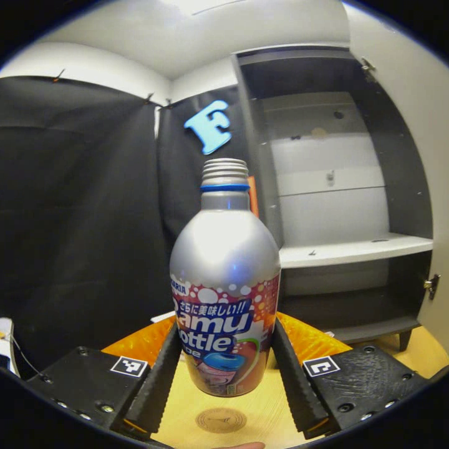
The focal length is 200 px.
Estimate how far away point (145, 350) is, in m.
0.085
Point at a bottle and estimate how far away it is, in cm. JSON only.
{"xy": [226, 293], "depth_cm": 8.5}
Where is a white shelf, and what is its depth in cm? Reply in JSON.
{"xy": [353, 251], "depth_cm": 30.4}
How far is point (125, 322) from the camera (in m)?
0.708
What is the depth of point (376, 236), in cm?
48.9
